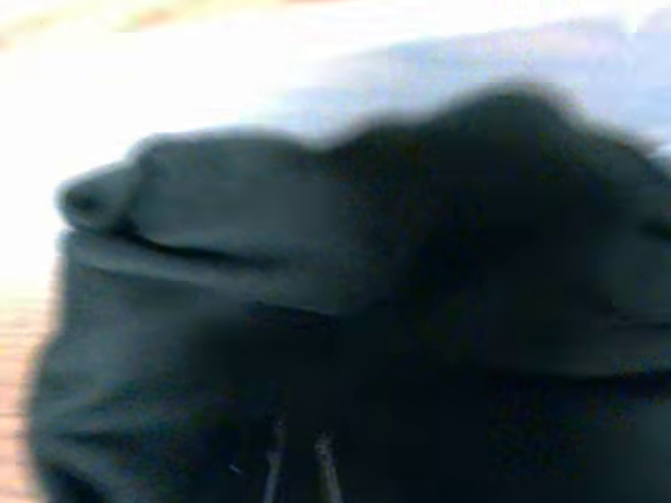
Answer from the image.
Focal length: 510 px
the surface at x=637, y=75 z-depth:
22.2 cm
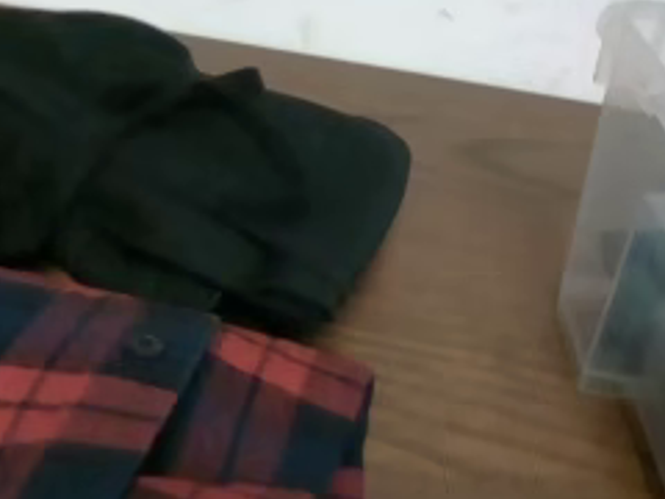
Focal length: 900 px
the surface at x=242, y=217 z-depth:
34.5 cm
